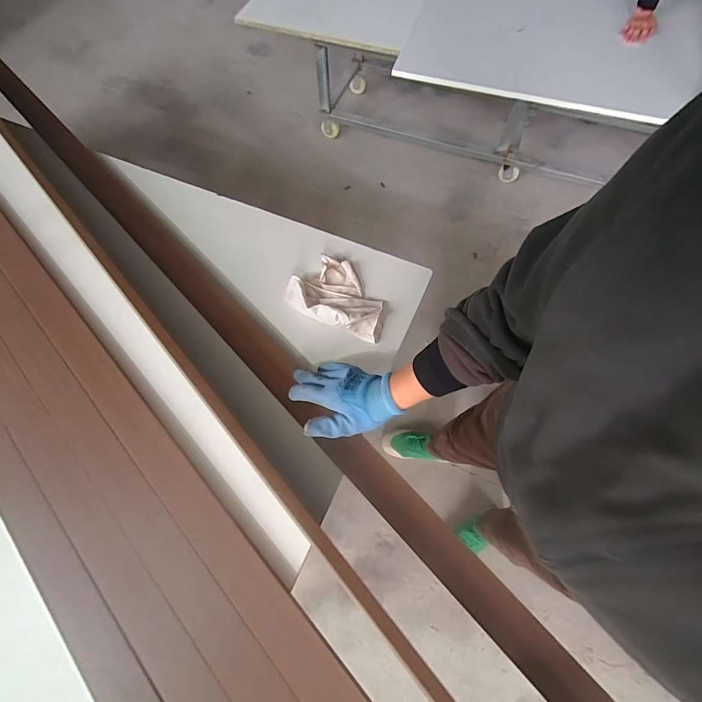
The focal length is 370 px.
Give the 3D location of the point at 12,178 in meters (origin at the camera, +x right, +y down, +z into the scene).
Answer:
(-0.717, -0.364, 0.782)

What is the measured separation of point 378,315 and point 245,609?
477 millimetres

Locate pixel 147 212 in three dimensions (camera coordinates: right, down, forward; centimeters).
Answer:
(-42.1, -28.5, 76.3)

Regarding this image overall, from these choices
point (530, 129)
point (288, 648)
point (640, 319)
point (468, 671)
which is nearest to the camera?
point (640, 319)

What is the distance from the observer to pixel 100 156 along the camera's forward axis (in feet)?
2.786

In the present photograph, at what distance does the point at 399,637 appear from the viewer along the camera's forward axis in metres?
0.408

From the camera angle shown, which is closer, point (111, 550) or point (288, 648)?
point (288, 648)

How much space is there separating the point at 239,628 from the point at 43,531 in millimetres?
317

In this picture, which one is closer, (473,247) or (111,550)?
(111,550)

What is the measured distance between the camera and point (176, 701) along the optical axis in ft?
1.464

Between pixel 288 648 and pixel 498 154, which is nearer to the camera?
pixel 288 648

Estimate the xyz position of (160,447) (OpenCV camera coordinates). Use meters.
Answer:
(-0.297, 0.151, 0.577)

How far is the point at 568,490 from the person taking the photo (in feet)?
0.858

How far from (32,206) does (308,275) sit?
59.1 cm

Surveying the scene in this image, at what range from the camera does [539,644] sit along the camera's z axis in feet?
1.502

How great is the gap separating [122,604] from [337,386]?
40.1 cm

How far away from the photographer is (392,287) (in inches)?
27.46

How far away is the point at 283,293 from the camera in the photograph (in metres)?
0.694

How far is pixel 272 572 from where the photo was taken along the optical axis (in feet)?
1.671

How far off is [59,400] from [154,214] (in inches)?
15.88

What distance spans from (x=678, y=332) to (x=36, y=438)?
2.596 ft

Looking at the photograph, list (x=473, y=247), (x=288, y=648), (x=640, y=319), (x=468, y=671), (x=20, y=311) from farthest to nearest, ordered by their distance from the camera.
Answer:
1. (x=473, y=247)
2. (x=468, y=671)
3. (x=20, y=311)
4. (x=288, y=648)
5. (x=640, y=319)

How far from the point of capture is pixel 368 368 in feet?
2.109
